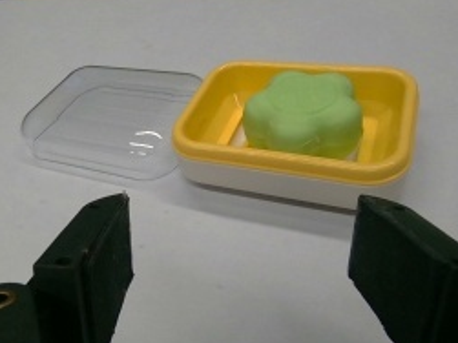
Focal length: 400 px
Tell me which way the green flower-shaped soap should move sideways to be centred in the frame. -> left
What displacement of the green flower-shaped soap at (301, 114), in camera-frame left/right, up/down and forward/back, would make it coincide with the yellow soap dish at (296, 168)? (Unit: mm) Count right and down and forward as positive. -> [-4, 29, -5]
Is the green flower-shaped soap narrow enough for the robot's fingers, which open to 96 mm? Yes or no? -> Yes
